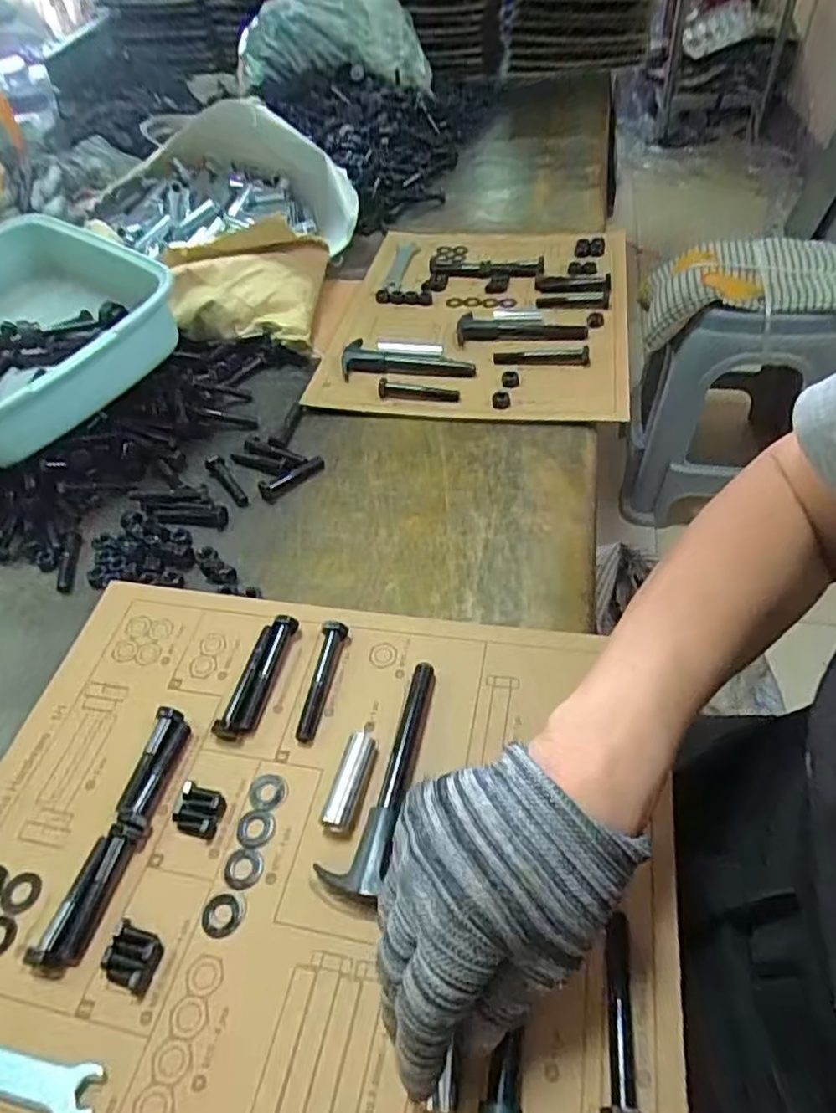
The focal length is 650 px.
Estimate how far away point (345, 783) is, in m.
0.34
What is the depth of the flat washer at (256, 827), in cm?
34.2
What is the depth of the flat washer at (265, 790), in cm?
35.4
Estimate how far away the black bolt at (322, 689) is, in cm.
39.1
